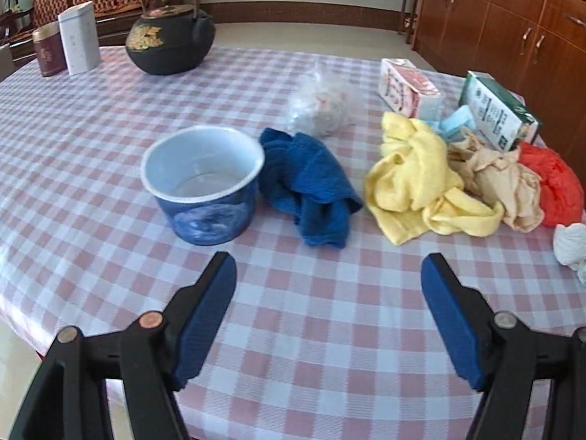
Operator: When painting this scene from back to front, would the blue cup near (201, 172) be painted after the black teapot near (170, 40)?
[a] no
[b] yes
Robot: b
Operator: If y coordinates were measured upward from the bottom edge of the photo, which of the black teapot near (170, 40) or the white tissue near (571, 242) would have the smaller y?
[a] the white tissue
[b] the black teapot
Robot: a
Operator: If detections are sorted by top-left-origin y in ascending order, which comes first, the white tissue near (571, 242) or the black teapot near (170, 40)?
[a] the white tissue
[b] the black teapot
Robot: b
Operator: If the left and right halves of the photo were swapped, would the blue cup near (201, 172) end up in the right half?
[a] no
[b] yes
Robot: b
